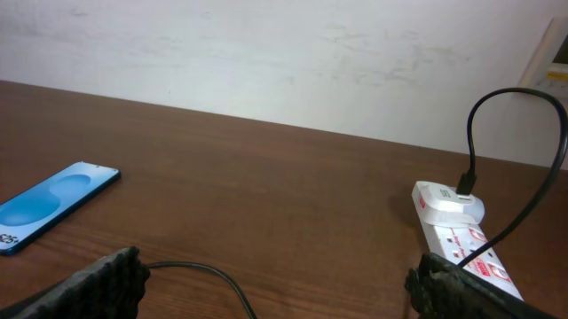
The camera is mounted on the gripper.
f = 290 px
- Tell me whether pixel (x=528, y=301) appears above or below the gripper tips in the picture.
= below
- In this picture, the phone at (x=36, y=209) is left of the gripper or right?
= left
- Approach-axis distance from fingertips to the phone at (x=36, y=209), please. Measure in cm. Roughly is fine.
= 20
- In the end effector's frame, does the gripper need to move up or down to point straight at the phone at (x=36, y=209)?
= down
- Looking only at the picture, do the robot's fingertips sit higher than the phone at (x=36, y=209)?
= no
